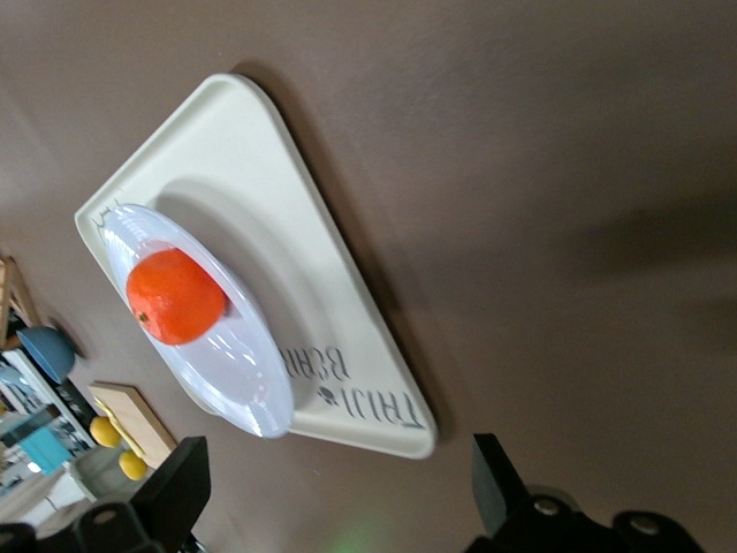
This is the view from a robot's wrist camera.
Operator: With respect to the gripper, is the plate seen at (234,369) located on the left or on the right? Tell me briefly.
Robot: Confirmed: left.
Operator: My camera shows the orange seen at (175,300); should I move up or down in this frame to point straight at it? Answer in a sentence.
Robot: I'd say up.
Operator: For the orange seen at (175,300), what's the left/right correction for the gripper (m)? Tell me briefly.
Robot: Close to 0.130 m to the left.
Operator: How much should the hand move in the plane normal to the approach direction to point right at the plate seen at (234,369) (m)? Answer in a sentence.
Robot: The gripper should go 0.121 m to the left and 0.061 m down.
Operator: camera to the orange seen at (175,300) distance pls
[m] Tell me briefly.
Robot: 0.324 m from the camera.
